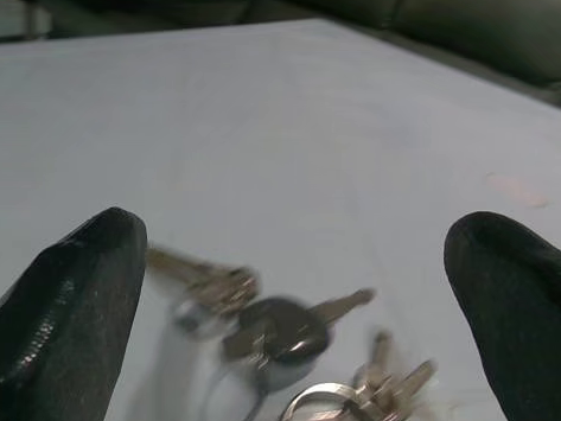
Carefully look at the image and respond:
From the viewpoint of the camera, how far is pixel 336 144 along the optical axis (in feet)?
1.251

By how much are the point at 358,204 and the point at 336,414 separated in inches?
6.20

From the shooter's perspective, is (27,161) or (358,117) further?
(358,117)

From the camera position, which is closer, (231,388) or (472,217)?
(472,217)

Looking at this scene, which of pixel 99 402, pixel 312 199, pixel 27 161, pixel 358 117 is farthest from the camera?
pixel 358 117

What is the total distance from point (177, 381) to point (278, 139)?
22.3cm

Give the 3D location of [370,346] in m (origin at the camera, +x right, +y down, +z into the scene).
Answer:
(0.038, 0.057, 0.207)

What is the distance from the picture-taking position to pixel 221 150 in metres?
0.321

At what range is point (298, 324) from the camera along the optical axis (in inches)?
7.79

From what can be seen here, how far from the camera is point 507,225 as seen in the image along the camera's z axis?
9.3 cm

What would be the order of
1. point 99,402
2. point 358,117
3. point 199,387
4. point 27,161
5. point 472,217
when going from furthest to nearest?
point 358,117, point 27,161, point 199,387, point 472,217, point 99,402

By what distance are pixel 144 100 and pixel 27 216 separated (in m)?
0.162

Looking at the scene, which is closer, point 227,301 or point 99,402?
point 99,402

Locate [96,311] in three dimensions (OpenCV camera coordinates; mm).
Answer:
(-27, 15, 71)

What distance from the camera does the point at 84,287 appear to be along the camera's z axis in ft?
0.222

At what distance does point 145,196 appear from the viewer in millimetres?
252

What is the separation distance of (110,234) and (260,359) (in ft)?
0.378

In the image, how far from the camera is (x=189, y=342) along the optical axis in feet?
0.601

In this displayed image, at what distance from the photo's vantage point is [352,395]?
184mm

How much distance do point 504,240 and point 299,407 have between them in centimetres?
11.3

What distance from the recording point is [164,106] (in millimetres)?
355

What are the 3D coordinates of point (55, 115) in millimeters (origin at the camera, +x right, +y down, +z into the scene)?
(-143, -60, 298)

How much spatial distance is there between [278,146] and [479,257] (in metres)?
0.265
